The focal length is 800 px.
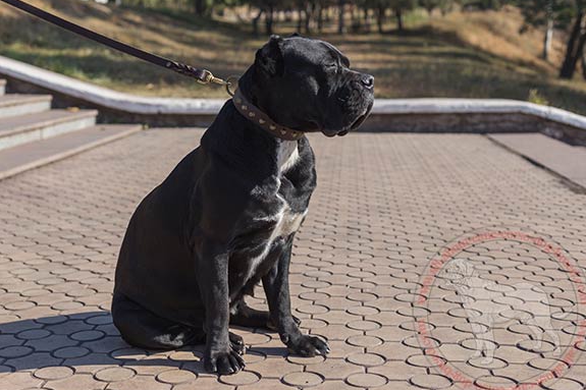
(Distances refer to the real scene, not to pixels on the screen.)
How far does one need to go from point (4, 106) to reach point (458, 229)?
23.7 ft

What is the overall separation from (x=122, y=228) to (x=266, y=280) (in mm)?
3079

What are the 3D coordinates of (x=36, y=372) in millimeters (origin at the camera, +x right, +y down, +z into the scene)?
(-1134, 783, 3511)

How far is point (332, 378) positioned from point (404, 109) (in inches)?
389

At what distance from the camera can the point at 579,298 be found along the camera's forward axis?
4.52 metres

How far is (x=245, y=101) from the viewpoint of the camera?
10.7 ft

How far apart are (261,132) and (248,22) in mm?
51739

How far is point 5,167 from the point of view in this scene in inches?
337

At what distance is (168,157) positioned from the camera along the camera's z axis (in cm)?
999

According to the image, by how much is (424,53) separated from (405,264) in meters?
30.8

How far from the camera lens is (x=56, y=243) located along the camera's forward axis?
5.93 meters

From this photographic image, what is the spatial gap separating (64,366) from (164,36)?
30.2 meters

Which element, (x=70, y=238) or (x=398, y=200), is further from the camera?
(x=398, y=200)

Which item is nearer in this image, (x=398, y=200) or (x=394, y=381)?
(x=394, y=381)

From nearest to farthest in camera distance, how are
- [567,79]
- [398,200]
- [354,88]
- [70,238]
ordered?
1. [354,88]
2. [70,238]
3. [398,200]
4. [567,79]

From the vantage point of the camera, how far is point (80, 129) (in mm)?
12037

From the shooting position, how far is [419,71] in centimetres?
2467

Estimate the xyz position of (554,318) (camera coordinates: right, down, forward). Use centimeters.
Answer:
(137, 65, 418)

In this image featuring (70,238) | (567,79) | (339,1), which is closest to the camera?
(70,238)

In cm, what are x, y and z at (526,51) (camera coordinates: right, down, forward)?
(1377, -848, 4709)

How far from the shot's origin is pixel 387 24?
56454mm

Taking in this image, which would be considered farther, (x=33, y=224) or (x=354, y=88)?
(x=33, y=224)

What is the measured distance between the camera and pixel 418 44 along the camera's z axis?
4054 centimetres
